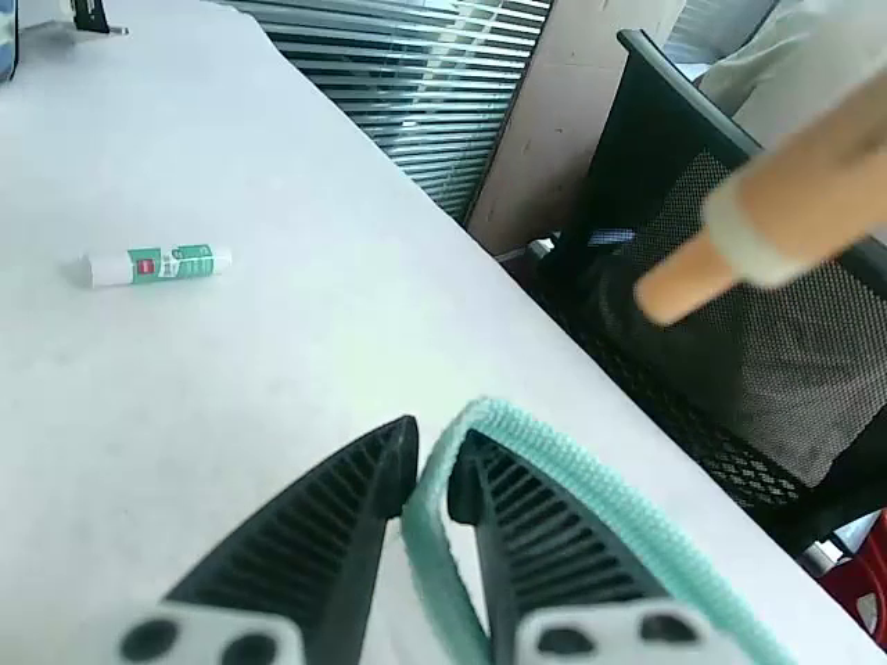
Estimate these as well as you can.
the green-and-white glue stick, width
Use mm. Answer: 16 millimeters
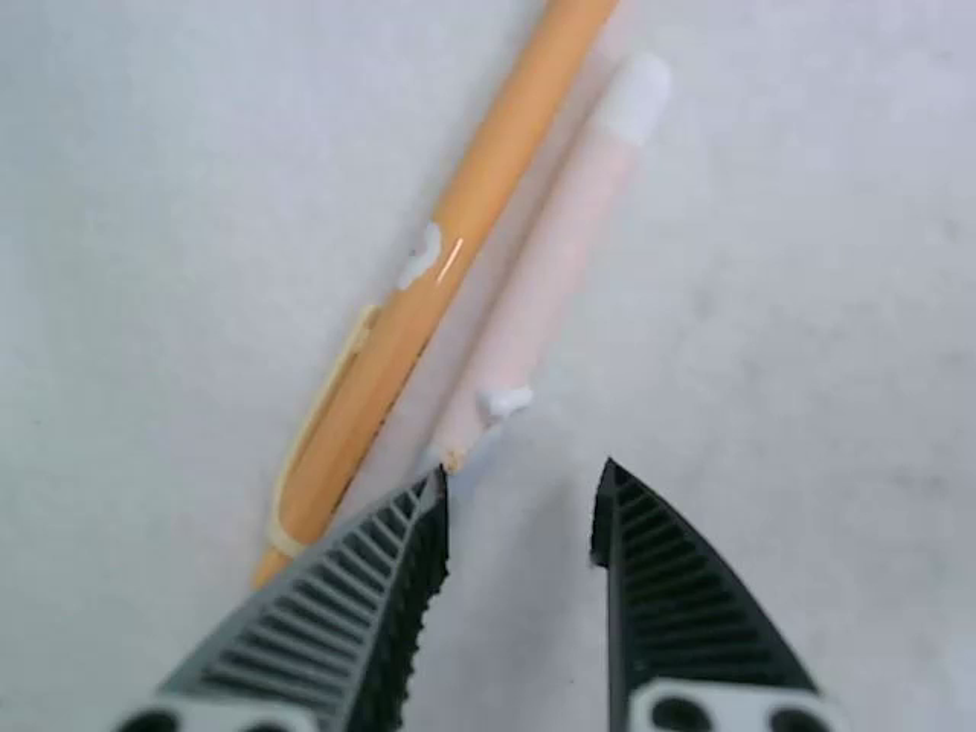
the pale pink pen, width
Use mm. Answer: 13 millimeters
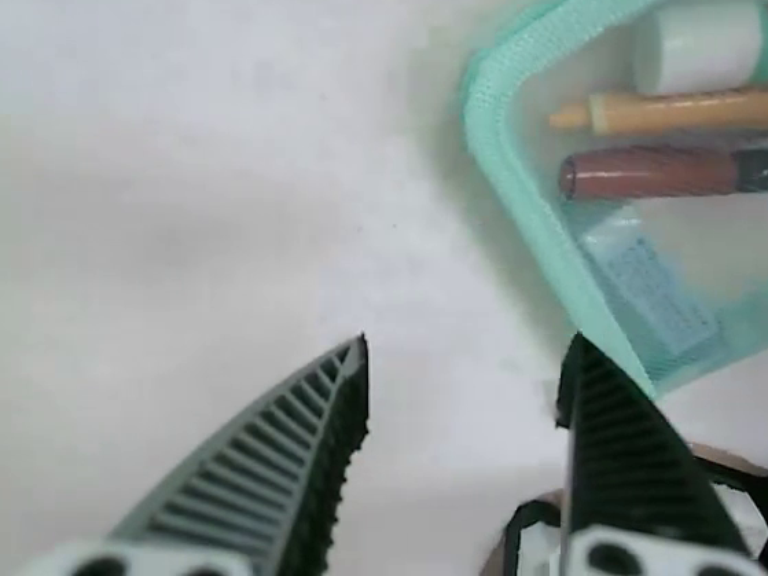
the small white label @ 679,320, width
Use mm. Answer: 17 millimeters
